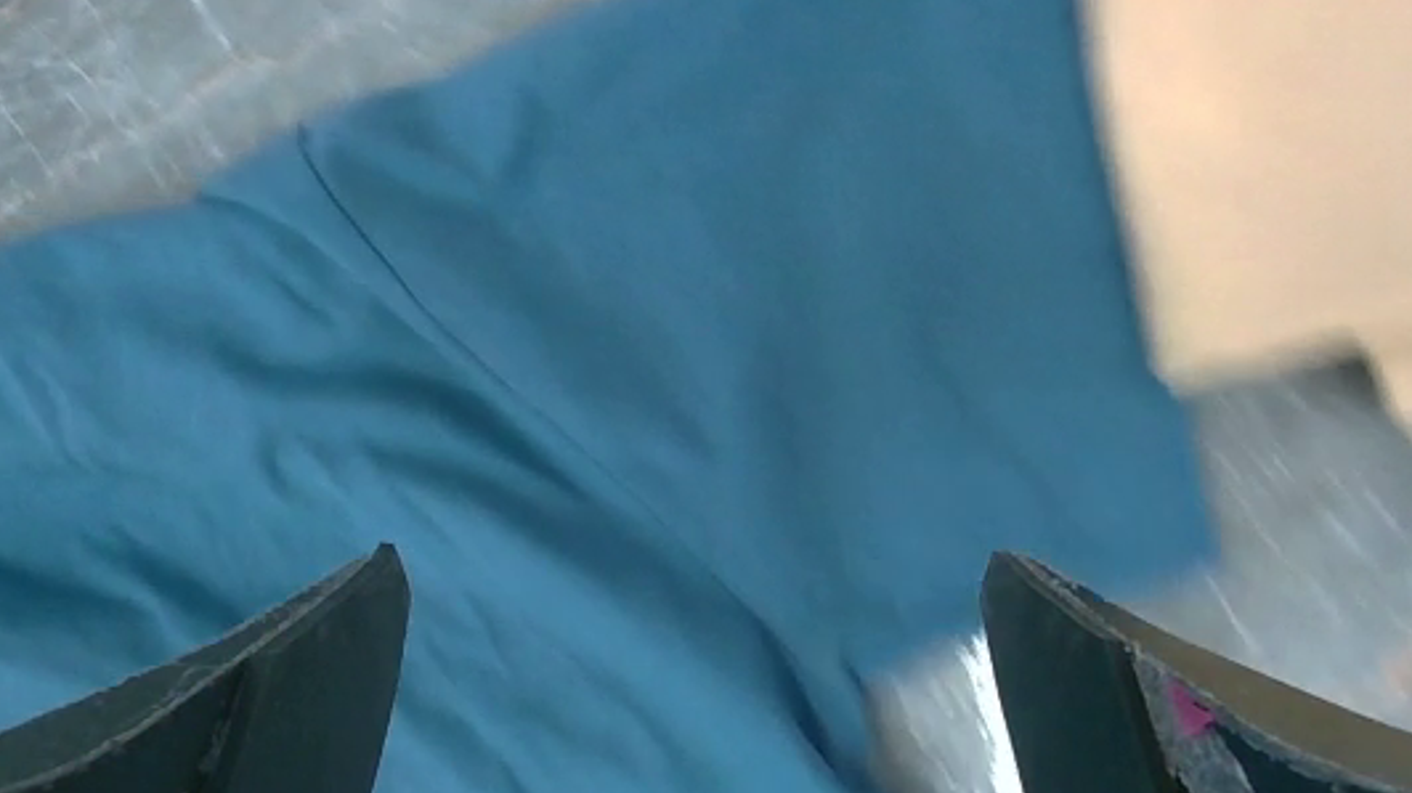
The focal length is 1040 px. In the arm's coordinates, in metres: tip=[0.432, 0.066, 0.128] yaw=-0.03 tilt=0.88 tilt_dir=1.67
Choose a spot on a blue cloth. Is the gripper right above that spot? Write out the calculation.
Blue cloth: pixel (702, 319)
Going straight down, the gripper lands at: (764, 520)
Error right in the image ≈ -0.016 m
Error up in the image ≈ 0.051 m
Image right, in the arm's axes = (cos(yaw), sin(yaw)) = (cos(-0.03), sin(-0.03)) = (1.000, -0.030)
Image up, in the arm's axes = (-sin(yaw), cos(yaw)) = (0.030, 1.000)
Move = error right × image right + error up × image up = -0.016 × (1.000, -0.030) + 0.051 × (0.030, 1.000) = (-0.014, 0.051) m
New position = tip + move = (0.432, 0.066) + (-0.014, 0.051) = (0.418, 0.117) m
Distance to move = √((-0.014)² + 0.051²) = 0.053 m
Lined up (within 0.02 m)? 0.053 ≥ 0.02, so no
